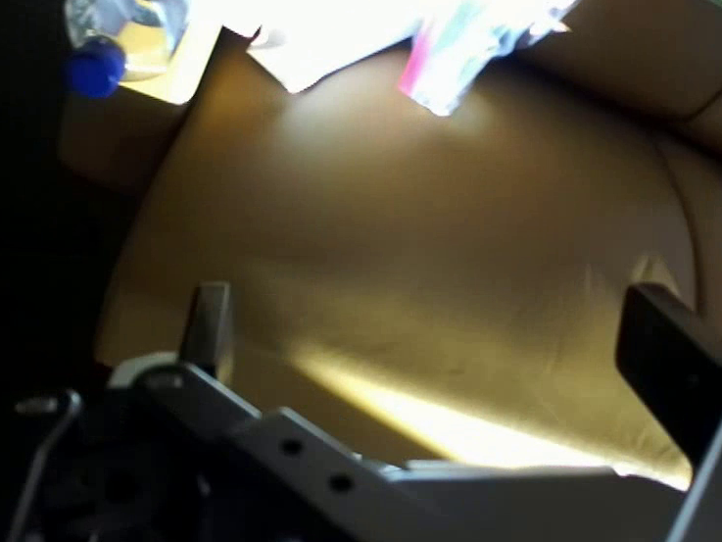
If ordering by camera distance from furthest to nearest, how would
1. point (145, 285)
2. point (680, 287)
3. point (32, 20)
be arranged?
1. point (32, 20)
2. point (680, 287)
3. point (145, 285)

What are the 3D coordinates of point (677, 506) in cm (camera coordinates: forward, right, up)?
(9.6, 4.0, -3.0)

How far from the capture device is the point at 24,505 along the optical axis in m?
0.085

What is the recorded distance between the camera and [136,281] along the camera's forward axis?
1.836ft

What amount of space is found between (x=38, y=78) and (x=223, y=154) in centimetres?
76.9

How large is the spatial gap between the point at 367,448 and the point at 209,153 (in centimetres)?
29.8

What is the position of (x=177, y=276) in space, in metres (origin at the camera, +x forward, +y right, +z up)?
(0.569, -0.148, -0.005)

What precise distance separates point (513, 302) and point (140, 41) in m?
0.393

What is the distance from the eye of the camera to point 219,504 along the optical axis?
0.096 meters

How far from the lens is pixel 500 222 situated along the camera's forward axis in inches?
27.88

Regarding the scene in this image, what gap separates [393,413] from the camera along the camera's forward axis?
0.618 meters

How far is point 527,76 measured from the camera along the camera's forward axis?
34.26 inches

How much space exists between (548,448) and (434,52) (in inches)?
14.89

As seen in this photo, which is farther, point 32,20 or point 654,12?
point 32,20

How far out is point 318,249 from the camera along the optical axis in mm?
613

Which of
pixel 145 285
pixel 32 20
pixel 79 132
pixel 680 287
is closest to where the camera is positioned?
pixel 145 285

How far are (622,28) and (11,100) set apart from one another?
100.5 cm

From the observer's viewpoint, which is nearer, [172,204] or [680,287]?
[172,204]

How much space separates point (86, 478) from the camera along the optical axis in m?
0.108

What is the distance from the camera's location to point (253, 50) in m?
0.661

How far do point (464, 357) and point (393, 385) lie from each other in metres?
0.069

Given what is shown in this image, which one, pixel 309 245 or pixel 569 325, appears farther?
pixel 569 325

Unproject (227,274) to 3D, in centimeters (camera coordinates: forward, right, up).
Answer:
(58.1, -10.9, -0.3)
